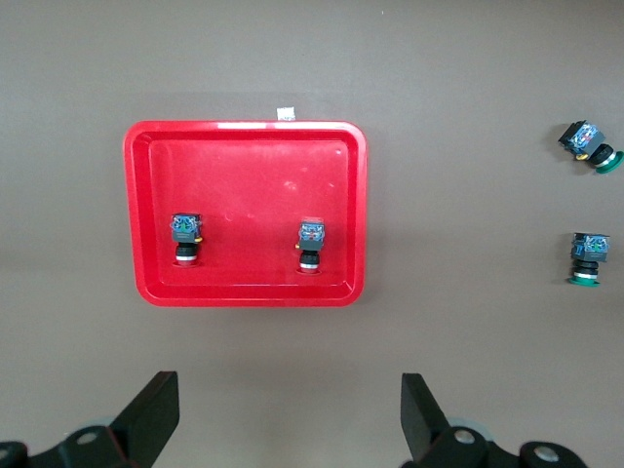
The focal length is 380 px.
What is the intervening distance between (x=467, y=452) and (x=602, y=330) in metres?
0.659

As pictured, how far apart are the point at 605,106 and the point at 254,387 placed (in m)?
0.669

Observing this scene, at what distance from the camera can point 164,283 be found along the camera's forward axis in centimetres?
57.2

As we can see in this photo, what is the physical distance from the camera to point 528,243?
569 millimetres

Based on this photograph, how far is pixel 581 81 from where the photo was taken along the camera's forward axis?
20.57 inches

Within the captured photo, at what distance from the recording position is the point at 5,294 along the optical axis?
0.574 m

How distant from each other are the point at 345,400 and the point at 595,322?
41.7cm

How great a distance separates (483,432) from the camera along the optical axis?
2.068 ft

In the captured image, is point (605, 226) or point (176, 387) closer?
point (176, 387)

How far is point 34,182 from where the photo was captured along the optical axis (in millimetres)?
541

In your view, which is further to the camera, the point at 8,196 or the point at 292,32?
the point at 8,196

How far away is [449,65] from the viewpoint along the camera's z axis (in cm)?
51.6

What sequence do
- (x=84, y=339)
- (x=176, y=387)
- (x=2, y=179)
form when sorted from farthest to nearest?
1. (x=84, y=339)
2. (x=2, y=179)
3. (x=176, y=387)

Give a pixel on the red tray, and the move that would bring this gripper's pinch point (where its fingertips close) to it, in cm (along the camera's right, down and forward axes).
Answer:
[249, 185], offset (-8.5, -13.8, 38.1)

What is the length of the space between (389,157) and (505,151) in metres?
0.169

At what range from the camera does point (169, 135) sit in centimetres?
51.8

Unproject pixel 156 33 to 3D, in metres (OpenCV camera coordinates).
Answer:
(-0.213, -0.275, 0.504)

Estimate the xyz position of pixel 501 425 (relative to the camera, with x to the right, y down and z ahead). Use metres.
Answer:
(0.313, 0.314, 0.628)
